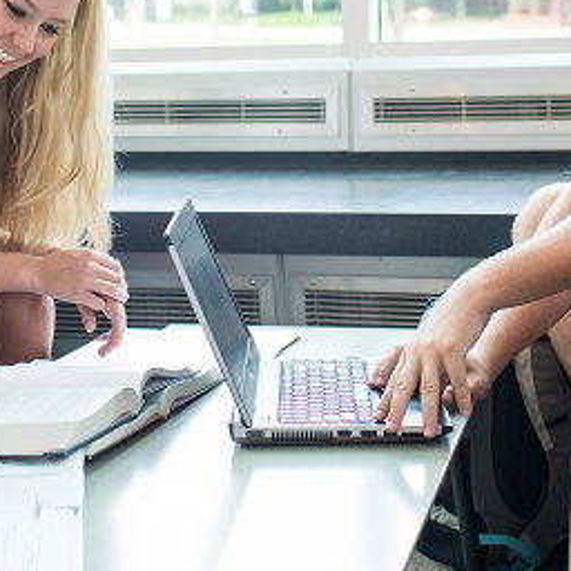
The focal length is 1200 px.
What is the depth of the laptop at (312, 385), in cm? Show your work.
Edges: (171, 216), (428, 437)
True size ≈ 40.4 cm
Size in pixels = √((428 - 171)² + (437 - 216)²) = 339 px
Depth = focal length × true size / size in pixels = 1200 × 40.4 / 339 = 143.0 cm
